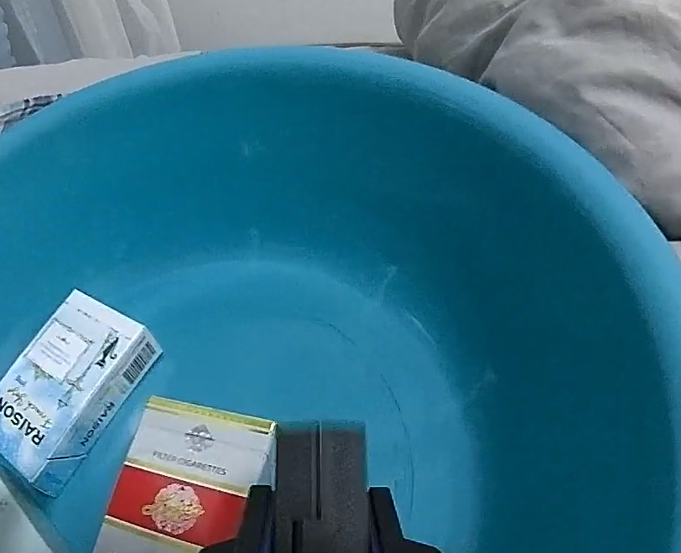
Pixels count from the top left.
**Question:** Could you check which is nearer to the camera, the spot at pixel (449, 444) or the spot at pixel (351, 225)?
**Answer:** The spot at pixel (449, 444), I think.

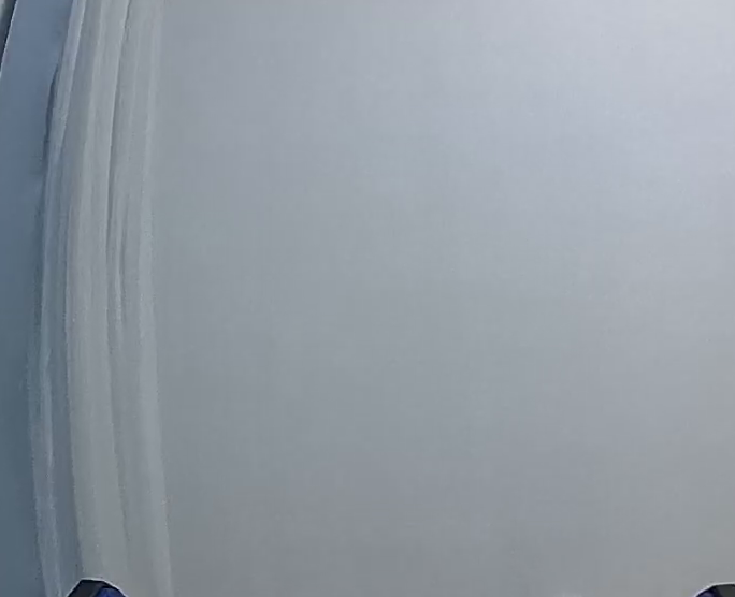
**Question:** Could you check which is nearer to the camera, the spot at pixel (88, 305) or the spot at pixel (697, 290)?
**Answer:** The spot at pixel (88, 305), I think.

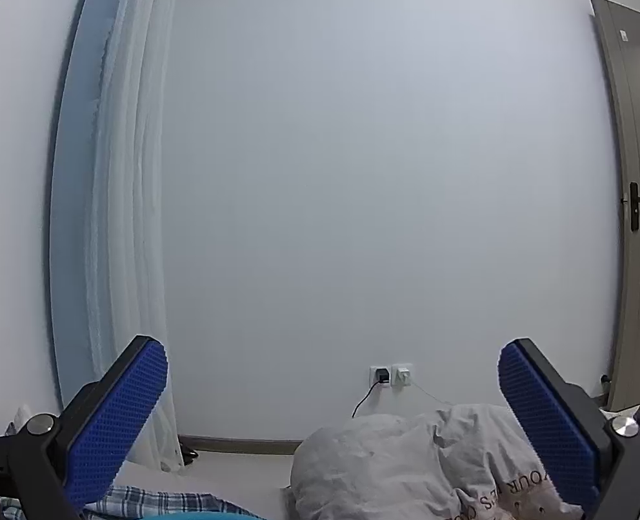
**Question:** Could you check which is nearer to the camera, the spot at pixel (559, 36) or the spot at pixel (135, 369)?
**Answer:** The spot at pixel (135, 369), I think.

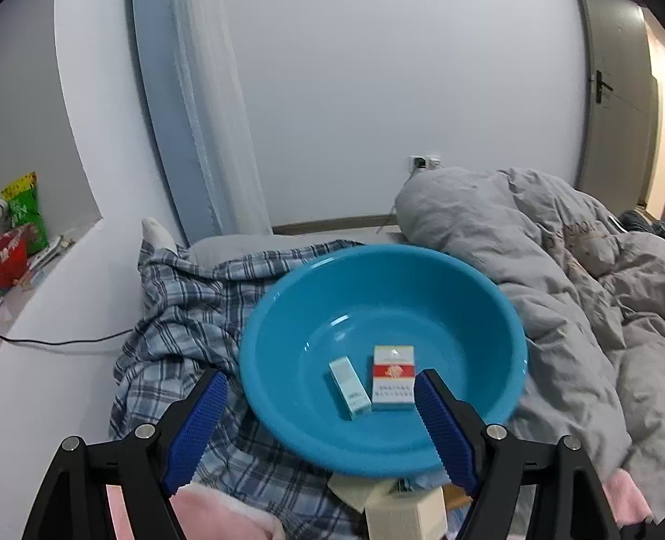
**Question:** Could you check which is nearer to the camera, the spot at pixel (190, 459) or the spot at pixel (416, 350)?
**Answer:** The spot at pixel (190, 459), I think.

